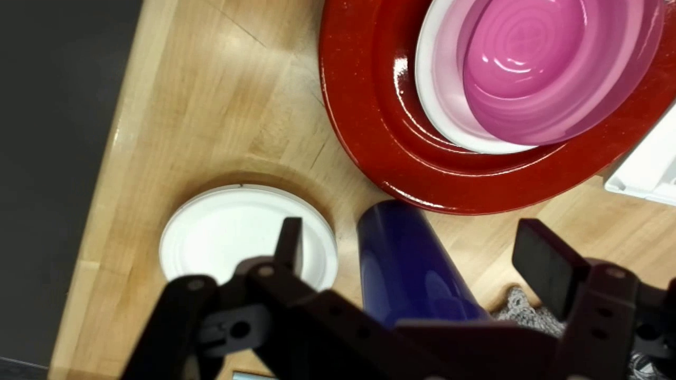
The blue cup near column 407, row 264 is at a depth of 10in.
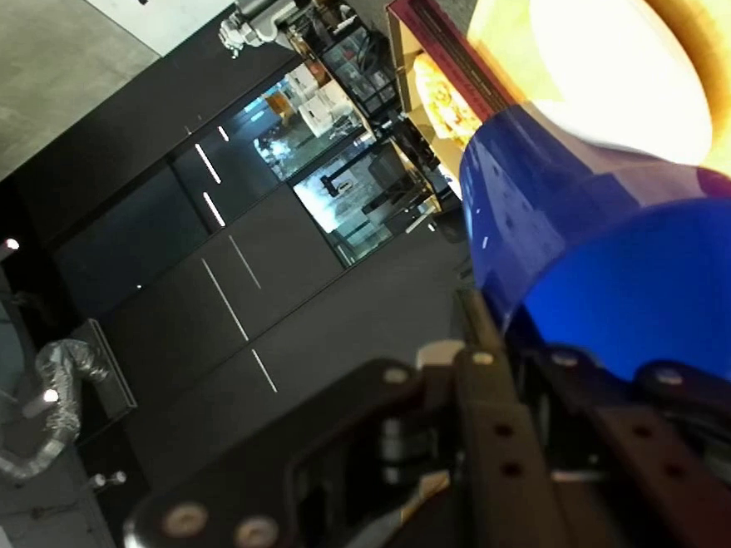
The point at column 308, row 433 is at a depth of 4in.
